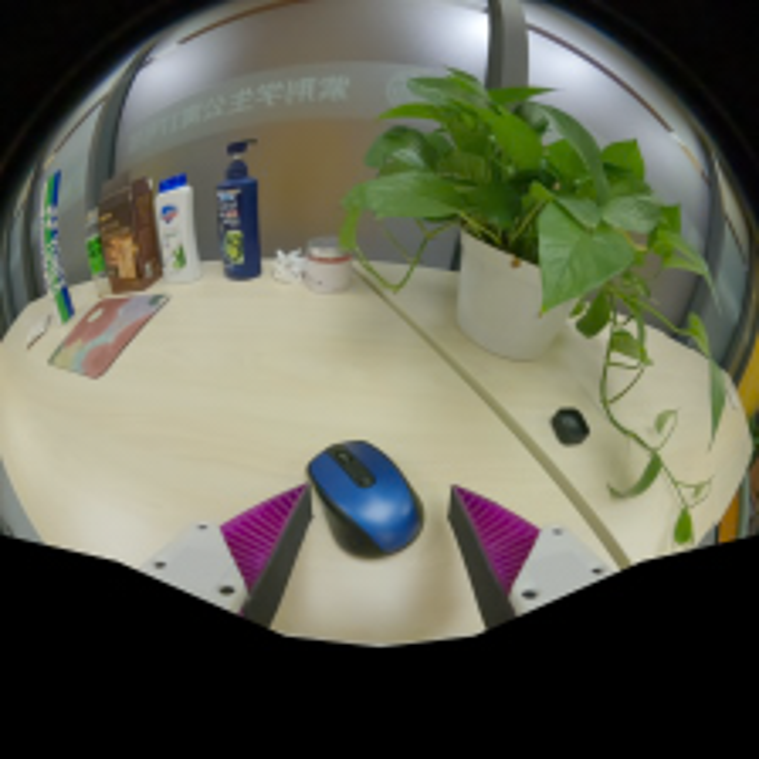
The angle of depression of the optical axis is 44°.
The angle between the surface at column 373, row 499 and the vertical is 83°.
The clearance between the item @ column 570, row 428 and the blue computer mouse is 7.0 in.
